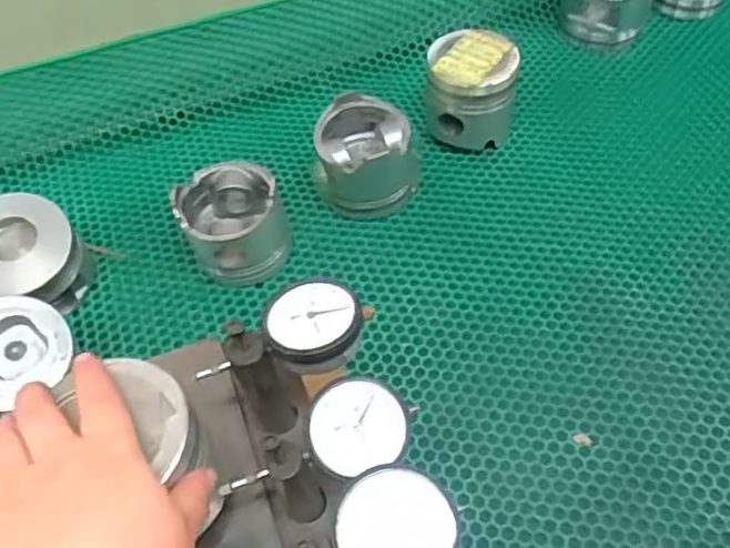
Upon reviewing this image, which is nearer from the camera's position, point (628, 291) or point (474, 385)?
point (474, 385)

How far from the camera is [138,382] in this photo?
0.37 meters

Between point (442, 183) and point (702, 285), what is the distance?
28.4 centimetres

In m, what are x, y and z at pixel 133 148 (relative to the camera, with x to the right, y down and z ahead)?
(-0.276, -0.150, 0.826)

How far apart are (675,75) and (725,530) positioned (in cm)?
62.3

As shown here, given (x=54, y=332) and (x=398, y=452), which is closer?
(x=398, y=452)

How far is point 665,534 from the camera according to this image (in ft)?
1.76

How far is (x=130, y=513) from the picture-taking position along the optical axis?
0.925 ft

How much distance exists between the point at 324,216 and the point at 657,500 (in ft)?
1.35

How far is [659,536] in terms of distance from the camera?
21.11 inches

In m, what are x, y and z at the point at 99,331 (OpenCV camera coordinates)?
(-0.254, 0.055, 0.662)

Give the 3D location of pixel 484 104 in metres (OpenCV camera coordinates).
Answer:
(0.127, -0.180, 0.737)

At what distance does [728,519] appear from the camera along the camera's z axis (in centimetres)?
54.5

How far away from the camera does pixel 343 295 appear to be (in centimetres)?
39.4

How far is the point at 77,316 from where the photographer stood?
0.67 meters

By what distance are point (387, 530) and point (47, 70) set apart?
68.1cm

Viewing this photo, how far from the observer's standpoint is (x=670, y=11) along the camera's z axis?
3.093 ft

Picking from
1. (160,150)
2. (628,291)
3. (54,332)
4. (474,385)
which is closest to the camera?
(54,332)

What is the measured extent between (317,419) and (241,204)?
1.205ft

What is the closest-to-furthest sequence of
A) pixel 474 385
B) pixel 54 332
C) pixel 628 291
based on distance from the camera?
pixel 54 332, pixel 474 385, pixel 628 291

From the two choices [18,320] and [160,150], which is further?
[160,150]

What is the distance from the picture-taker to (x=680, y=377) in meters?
0.62

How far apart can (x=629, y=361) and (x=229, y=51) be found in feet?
1.85
